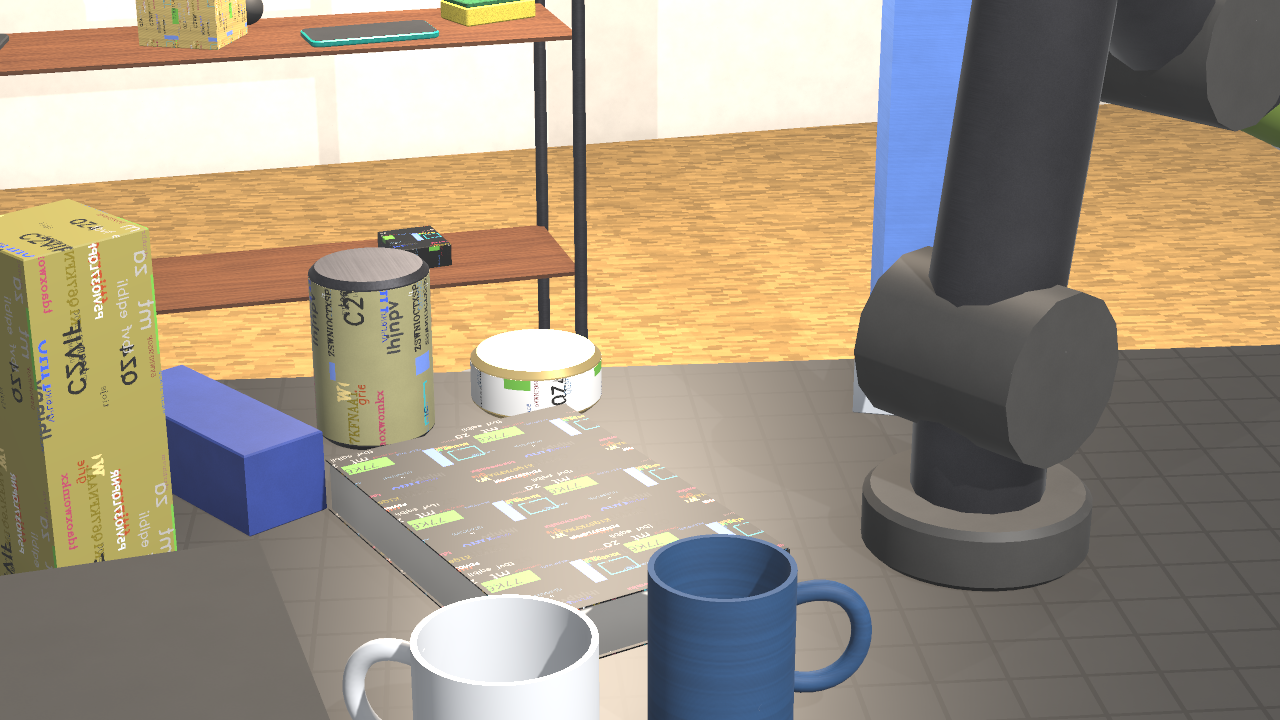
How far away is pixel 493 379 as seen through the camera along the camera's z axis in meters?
1.34

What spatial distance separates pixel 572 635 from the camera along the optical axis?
0.95 meters

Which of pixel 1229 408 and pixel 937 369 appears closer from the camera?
pixel 937 369

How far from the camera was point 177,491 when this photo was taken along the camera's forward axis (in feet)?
4.08

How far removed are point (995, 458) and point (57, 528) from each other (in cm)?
48.7

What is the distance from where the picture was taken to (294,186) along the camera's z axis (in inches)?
163.89

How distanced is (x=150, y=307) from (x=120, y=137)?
10.579ft

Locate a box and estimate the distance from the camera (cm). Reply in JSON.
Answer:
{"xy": [80, 392], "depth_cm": 105.2}

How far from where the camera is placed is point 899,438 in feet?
4.35

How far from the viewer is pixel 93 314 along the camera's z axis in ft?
3.43

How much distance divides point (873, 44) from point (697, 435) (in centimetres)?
333.9

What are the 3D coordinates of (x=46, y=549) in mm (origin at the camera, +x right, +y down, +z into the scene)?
(-300, 96, 1072)

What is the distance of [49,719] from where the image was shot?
32.31 inches

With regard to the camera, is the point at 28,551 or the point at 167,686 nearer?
the point at 167,686

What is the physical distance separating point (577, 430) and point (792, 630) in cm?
31.1

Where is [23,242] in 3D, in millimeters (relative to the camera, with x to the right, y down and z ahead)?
(-301, -57, 1035)

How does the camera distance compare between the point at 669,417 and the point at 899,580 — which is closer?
the point at 899,580

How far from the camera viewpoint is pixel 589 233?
12.739ft
